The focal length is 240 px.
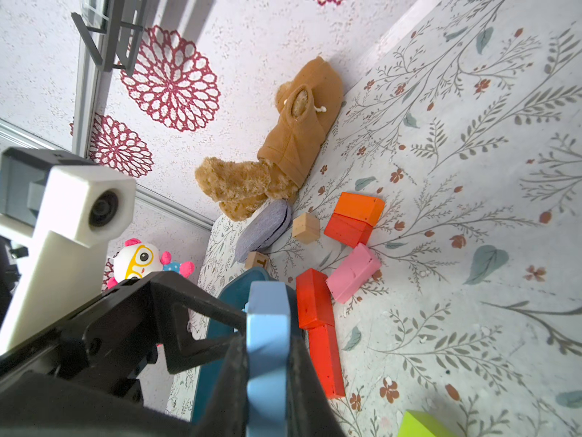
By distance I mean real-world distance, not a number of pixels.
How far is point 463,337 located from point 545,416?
0.162 ft

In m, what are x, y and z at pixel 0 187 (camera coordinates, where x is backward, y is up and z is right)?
(-0.103, 0.014, -0.139)

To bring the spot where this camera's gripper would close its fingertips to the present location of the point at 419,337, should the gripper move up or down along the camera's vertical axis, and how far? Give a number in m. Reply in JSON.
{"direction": "down", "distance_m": 0.042}

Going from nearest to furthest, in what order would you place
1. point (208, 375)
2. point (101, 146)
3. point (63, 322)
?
1. point (63, 322)
2. point (208, 375)
3. point (101, 146)

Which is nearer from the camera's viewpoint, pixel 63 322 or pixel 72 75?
pixel 63 322

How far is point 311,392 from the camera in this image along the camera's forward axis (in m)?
0.068

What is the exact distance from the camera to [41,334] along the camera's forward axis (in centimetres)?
10.9

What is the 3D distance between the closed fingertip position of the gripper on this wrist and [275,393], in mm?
17

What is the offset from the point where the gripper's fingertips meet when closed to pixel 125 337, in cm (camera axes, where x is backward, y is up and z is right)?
(-2.9, -1.1, -8.1)

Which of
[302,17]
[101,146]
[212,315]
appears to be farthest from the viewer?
[101,146]

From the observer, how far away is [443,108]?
28.5cm

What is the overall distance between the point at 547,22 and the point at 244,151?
0.521m

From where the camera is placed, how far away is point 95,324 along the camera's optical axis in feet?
0.351

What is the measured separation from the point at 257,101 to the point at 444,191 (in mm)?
410

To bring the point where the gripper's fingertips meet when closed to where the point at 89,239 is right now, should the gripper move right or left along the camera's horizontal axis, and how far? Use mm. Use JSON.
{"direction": "left", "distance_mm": 84}

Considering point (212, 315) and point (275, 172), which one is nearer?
point (212, 315)

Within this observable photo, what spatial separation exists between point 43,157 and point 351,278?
10.29 inches

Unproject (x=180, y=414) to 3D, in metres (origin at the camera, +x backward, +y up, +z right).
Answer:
(-0.482, -0.371, -0.227)

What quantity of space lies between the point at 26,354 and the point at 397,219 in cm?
29.7

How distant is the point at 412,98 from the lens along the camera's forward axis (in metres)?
0.328

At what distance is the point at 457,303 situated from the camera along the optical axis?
0.673 feet

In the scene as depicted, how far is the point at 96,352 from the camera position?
106mm

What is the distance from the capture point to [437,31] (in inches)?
13.39

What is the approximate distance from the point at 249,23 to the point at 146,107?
0.984 feet

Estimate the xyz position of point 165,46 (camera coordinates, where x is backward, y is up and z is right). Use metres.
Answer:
(-0.440, 0.308, -0.242)

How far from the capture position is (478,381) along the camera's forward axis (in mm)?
179
